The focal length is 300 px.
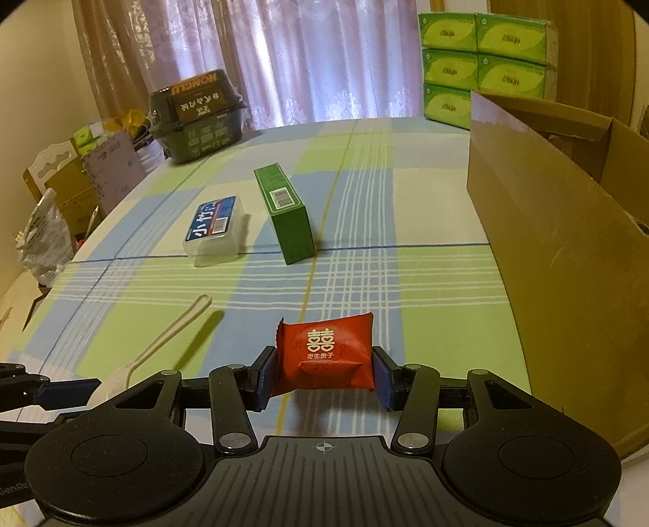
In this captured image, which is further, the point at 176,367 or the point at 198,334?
the point at 198,334

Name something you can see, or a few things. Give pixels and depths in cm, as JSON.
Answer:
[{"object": "cardboard box", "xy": [568, 264], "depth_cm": 11.6}, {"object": "red candy packet", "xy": [324, 352], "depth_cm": 13.5}, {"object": "checked tablecloth", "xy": [365, 243], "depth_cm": 29.0}]

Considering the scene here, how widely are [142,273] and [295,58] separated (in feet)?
4.447

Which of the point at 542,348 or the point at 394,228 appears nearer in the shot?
the point at 542,348

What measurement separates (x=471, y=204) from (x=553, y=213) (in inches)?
7.85

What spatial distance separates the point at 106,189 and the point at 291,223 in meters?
1.123

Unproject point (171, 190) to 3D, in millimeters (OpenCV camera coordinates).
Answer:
(-265, -158, 469)

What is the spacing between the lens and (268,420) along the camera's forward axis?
0.175 metres

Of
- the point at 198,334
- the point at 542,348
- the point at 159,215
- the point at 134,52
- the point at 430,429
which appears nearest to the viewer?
the point at 430,429

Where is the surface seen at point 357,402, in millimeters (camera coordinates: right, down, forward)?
(21, 75, 176)

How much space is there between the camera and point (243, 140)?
0.603 meters

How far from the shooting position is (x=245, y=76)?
119.9cm

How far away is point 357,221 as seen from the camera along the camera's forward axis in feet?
1.038

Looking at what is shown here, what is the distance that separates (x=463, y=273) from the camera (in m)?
0.242

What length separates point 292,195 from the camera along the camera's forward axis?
0.264 meters

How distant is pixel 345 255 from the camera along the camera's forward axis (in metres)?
0.281

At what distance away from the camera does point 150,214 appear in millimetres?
422

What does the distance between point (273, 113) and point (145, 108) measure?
752 mm
